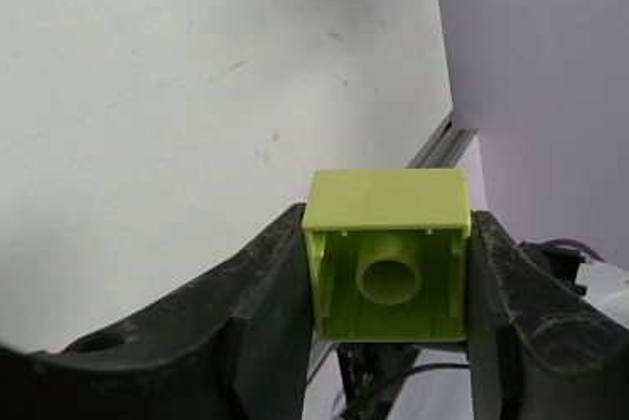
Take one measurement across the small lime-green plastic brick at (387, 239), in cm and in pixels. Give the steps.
True size ≈ 3.5 cm
Edge pixels: (387, 171), (387, 341)
Apparent size = 341 - 171 = 170 px
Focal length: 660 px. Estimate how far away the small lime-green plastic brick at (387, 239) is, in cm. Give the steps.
Distance from the camera = focal length × true size / apparent size = 660 × 3.5 / 170 = 13.6 cm
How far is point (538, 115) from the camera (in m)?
0.749
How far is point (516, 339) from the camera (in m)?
0.077
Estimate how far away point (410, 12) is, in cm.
59.8
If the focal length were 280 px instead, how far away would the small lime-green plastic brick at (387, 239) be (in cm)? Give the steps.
Distance from the camera = focal length × true size / apparent size = 280 × 3.5 / 170 = 5.8 cm
